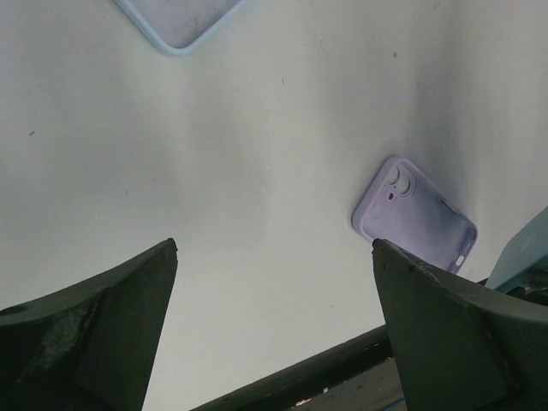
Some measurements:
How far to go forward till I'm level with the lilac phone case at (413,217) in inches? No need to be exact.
Looks like 4 in.

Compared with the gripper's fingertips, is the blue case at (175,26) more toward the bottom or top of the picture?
The blue case at (175,26) is closer to the top edge than the gripper's fingertips.

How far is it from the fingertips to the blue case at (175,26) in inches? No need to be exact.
The blue case at (175,26) is 6 in away.

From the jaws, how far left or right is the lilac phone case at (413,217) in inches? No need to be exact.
Looks like 5 in to the right.

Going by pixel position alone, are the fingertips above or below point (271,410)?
The fingertips appear above point (271,410) in the shot.

